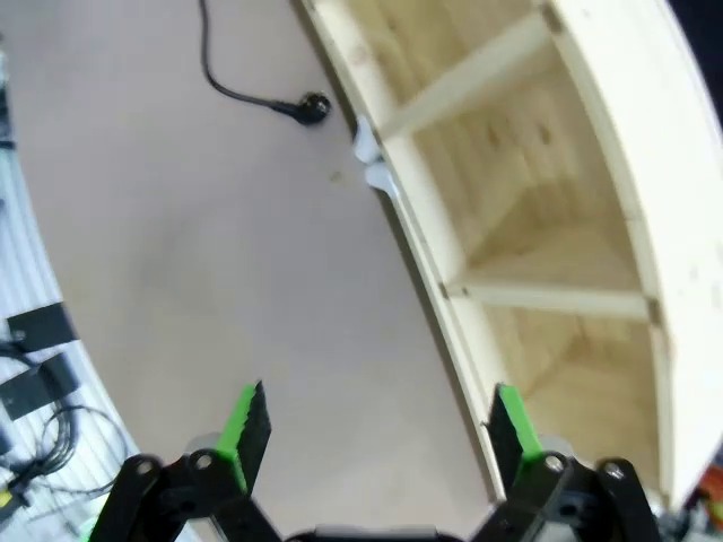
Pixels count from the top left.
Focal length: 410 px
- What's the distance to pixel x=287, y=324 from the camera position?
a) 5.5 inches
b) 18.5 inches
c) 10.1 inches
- b)
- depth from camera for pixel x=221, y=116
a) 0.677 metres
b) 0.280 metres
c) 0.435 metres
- c)
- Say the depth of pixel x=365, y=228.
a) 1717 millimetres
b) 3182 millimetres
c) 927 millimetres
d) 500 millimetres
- d)
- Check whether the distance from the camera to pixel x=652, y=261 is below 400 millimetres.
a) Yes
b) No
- a)
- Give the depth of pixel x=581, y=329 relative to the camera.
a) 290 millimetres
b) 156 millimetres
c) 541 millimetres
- c)
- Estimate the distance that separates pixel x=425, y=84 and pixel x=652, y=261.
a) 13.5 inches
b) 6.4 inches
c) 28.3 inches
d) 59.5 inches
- a)
